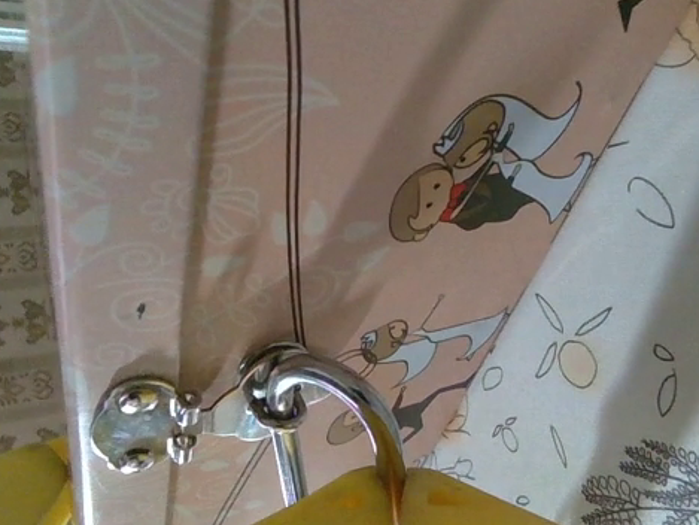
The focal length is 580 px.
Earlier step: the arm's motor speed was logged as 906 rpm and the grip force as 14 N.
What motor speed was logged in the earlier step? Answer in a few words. 906 rpm
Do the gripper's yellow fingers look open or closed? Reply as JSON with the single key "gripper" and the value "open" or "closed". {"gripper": "closed"}
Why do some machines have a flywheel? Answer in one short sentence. A flywheel stores spinning energy so the machine runs more smoothly.
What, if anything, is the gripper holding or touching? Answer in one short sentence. The yellow fingers appear to be at the lower part of a shiny, curved metal loop that looks like a padlock shackle.
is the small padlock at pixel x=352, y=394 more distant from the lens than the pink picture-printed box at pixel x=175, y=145 yes
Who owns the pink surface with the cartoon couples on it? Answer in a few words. Can't tell from the photo.
